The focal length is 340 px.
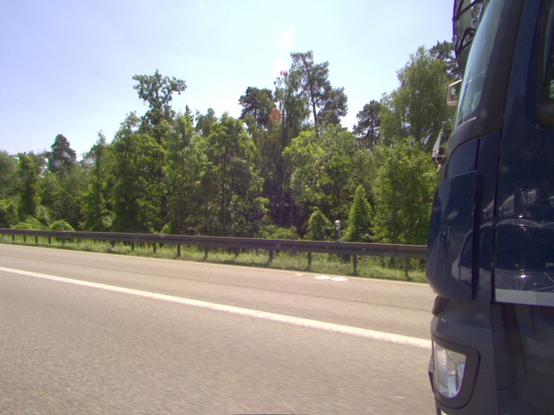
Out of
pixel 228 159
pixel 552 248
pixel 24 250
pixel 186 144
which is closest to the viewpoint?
pixel 552 248

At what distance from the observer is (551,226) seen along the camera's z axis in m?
1.32

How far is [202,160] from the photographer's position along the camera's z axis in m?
26.5

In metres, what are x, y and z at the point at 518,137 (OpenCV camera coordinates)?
(0.98, -0.27, 1.41)

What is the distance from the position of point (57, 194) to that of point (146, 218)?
2827cm

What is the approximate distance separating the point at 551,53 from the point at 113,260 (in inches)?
476

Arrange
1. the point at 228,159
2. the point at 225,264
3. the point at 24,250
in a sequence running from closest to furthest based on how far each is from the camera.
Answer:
the point at 225,264 → the point at 24,250 → the point at 228,159

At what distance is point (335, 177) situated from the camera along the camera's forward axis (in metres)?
29.3

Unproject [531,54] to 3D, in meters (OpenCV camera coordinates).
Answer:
(0.97, -0.56, 1.34)

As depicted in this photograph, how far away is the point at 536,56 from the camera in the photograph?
1367 millimetres

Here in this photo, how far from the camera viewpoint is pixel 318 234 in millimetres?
23461

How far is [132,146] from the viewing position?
96.0ft

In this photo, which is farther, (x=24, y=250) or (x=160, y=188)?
(x=160, y=188)

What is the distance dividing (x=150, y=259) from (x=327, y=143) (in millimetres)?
20657

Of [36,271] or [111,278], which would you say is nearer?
[111,278]

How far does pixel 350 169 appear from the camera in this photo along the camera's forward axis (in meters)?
29.0

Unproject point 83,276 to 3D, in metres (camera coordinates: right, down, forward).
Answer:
(-4.85, 1.65, 8.33)

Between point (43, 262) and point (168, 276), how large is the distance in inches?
208

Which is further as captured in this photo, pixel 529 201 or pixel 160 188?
pixel 160 188

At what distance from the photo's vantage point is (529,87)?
5.05 ft

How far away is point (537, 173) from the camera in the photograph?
1.37m

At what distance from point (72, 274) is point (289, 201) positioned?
27832mm

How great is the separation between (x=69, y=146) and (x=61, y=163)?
454cm
